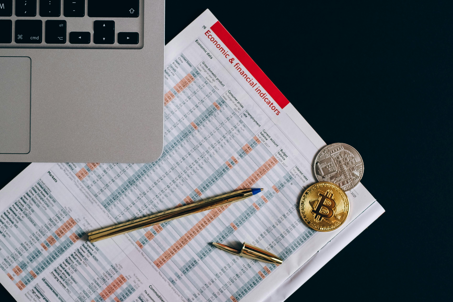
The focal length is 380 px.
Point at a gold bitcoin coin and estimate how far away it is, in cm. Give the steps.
Pixel: (324, 206)
Edge pixels: (300, 212), (349, 201)
Size in pixels = √((349 - 300)² + (212 - 201)²) = 50 px
Physical size ≈ 4.0 cm
Depth = focal length × physical size / size in pixels = 380 × 4.0 / 50 = 30.4 cm
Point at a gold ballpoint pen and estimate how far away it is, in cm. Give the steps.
Pixel: (172, 214)
Edge pixels: (88, 237), (262, 189)
Size in pixels = √((262 - 88)² + (237 - 189)²) = 180 px
Physical size ≈ 14.2 cm
Depth = focal length × physical size / size in pixels = 380 × 14.2 / 180 = 30.0 cm
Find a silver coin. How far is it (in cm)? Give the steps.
Pixel: (339, 165)
Edge pixels: (315, 157), (363, 174)
Size in pixels = √((363 - 315)² + (174 - 157)²) = 51 px
Physical size ≈ 4.0 cm
Depth = focal length × physical size / size in pixels = 380 × 4.0 / 51 = 29.8 cm
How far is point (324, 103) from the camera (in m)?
0.302
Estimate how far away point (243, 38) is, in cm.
30.0
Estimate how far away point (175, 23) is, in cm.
29.8
